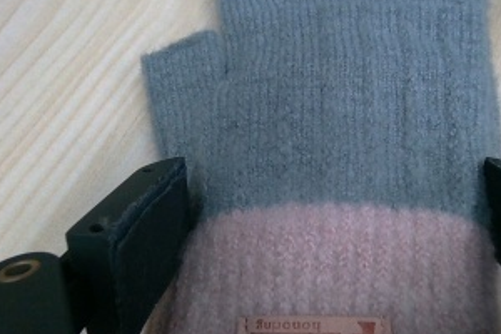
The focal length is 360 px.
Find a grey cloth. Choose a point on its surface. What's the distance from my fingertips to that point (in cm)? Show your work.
Where the fingertips would meet: at (331, 179), depth ≈ 11.4 cm
Grey cloth: at (323, 104), depth ≈ 9.9 cm
Forward = object depth - fingertip depth = 9.9 - 11.4 = -1.5 cm
Right of the fingertips ≈ -0.3 cm
Down from the fingertips ≈ -2.1 cm
Distance = √(forward² + right² + down²) = √((-1.5)² + (-0.3)² + (-2.1)²) = 2.6 cm
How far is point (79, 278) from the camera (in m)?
0.063
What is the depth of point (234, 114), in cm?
10.1
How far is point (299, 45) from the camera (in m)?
0.110
